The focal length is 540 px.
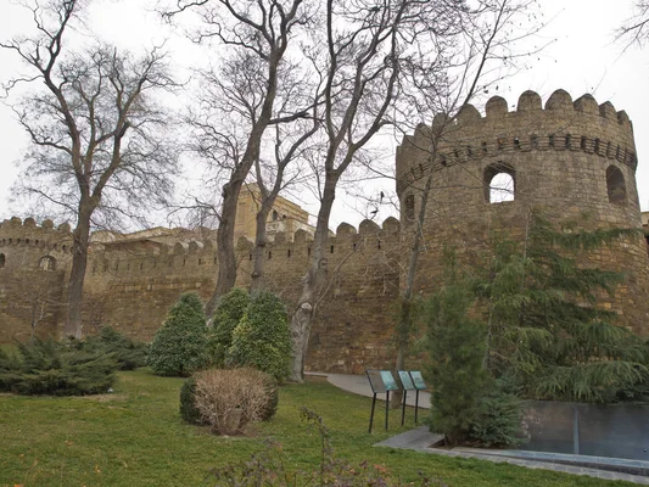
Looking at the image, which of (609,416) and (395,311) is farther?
(395,311)

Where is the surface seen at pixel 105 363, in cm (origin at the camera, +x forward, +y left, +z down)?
(972, 398, 218)

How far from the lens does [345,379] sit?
1582cm

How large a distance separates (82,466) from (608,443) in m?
5.96

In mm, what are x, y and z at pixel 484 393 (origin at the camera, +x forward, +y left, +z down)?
(7232, -2131, 2010)

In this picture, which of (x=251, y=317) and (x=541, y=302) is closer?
(x=541, y=302)

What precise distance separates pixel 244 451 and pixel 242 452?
6 cm

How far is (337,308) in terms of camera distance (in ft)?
61.8

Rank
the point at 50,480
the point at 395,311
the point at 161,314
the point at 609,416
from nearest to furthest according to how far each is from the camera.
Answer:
the point at 50,480 < the point at 609,416 < the point at 395,311 < the point at 161,314

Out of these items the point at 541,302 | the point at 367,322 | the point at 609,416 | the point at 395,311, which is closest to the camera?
the point at 609,416

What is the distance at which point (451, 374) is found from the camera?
6798 mm

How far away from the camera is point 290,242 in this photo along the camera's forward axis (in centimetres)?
2097

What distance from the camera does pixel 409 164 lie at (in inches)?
622

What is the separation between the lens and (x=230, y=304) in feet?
45.4

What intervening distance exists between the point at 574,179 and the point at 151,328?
60.0 feet

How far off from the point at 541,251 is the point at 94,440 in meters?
8.22

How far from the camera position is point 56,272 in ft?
90.2

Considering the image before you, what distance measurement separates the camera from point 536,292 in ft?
30.4

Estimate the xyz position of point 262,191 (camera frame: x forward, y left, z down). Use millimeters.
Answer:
(17020, 1968, -1637)

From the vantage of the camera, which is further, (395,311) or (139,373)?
(139,373)

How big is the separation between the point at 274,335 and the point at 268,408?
4.75 metres

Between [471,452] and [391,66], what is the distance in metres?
9.69

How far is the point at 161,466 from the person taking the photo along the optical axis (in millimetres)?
4970
